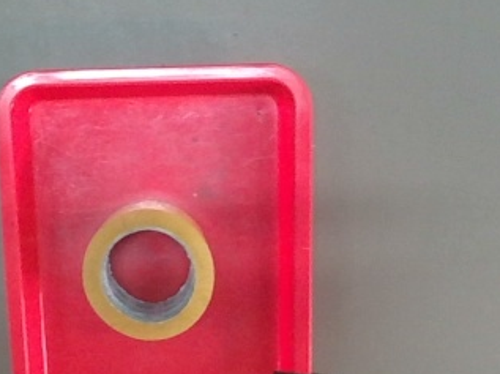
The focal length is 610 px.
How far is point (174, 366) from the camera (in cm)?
57.0
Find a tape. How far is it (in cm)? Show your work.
Position in the image: (152, 321)
Endpoints: (118, 212), (179, 334)
Size in the image = √((179 - 118)² + (334 - 212)²) = 136 px
Physical size ≈ 11.5 cm
Depth = focal length · physical size / size in the image = 610 · 11.5 / 136 = 51.6 cm
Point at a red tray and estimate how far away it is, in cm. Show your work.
Position in the image: (155, 185)
Endpoints: (6, 259), (310, 250)
Size in the image = √((310 - 6)² + (259 - 250)²) = 304 px
Physical size ≈ 26.3 cm
Depth = focal length · physical size / size in the image = 610 · 26.3 / 304 = 52.8 cm
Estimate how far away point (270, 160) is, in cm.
54.3
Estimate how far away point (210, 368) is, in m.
0.571
